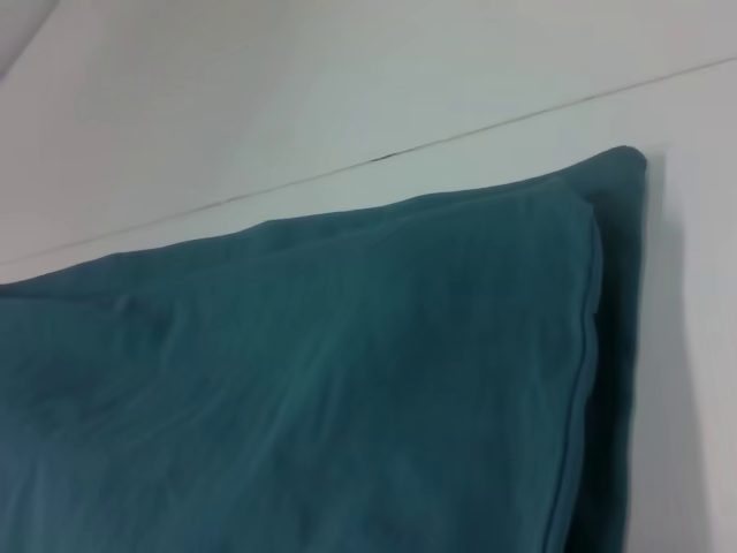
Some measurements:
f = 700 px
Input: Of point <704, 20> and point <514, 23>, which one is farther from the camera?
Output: That would be point <514, 23>.
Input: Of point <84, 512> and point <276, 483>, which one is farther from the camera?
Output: That would be point <84, 512>.
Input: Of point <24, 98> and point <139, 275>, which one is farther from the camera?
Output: That would be point <24, 98>.
